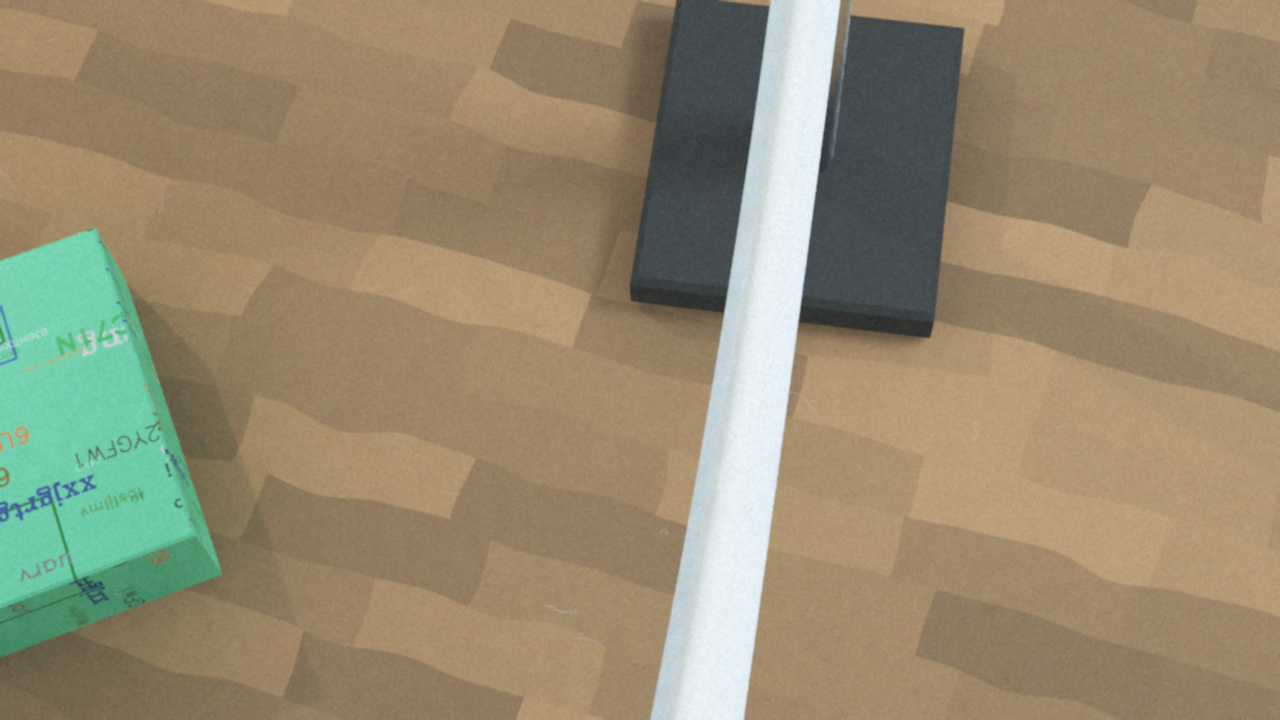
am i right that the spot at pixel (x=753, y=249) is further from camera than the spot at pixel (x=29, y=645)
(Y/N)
N
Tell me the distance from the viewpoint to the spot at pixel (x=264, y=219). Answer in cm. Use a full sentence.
The camera is separated from the spot at pixel (x=264, y=219) by 62.1 cm.
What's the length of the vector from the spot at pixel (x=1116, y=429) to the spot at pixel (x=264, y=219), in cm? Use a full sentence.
The distance separating the spot at pixel (x=1116, y=429) and the spot at pixel (x=264, y=219) is roughly 24.7 cm.
